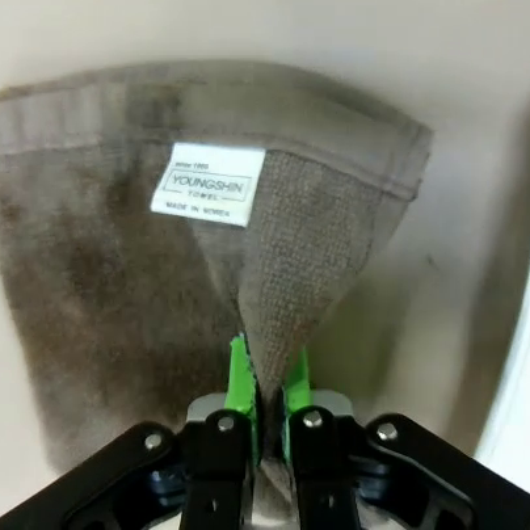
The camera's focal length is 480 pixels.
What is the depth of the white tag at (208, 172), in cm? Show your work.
Actual span ≈ 2.3 cm
Endpoints: (200, 220), (213, 146)
Span in pixels = √((213 − 200)² + (220 − 146)²) = 75 px
Depth = focal length × actual span ÷ span in pixels = 480 × 2.3 ÷ 75 = 14.7 cm
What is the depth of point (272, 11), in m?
0.156
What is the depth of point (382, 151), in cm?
13.8
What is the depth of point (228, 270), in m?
0.147
